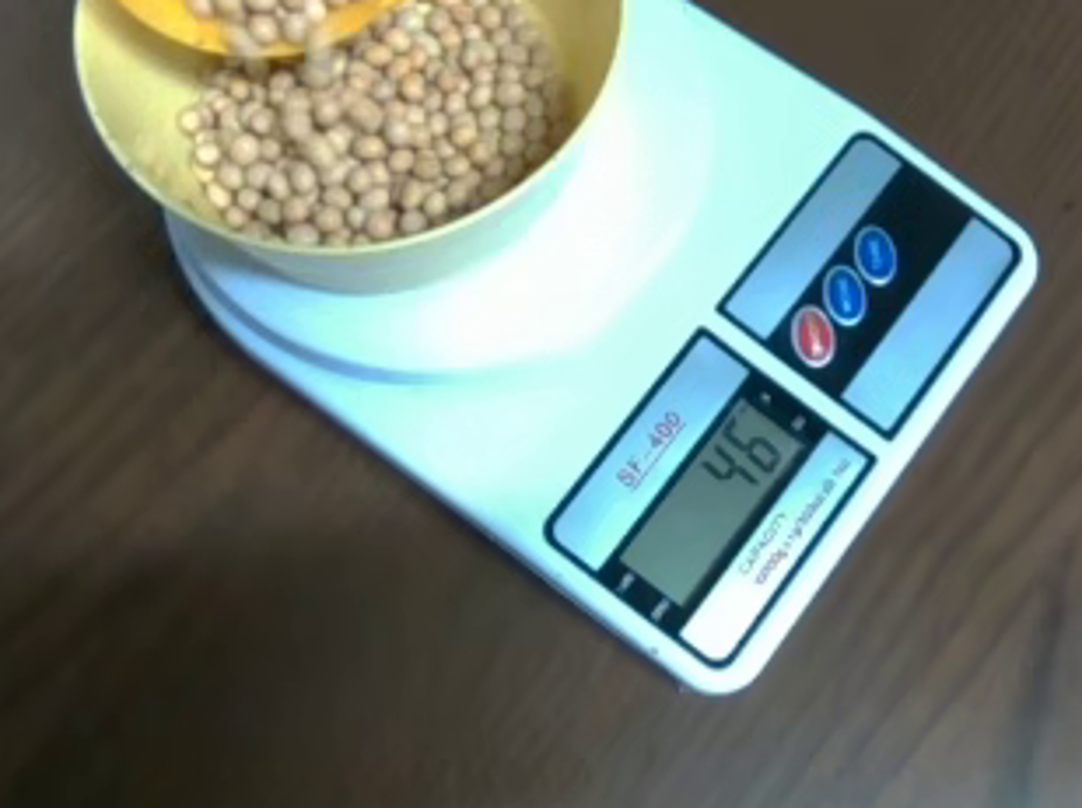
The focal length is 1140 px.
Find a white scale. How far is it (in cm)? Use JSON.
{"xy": [660, 390], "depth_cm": 28.2}
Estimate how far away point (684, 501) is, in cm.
27.6
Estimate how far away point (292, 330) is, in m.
0.272
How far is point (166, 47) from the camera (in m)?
0.265
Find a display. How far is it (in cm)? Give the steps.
Location: (737, 470)
Edges: (652, 582), (771, 423)
Span in the image = sqrt((771 - 652)^2 + (582 - 423)^2) = 199 px
Actual span: about 5.0 cm
Distance = focal length * actual span / span in the image = 1140 * 5.0 / 199 = 28.6 cm
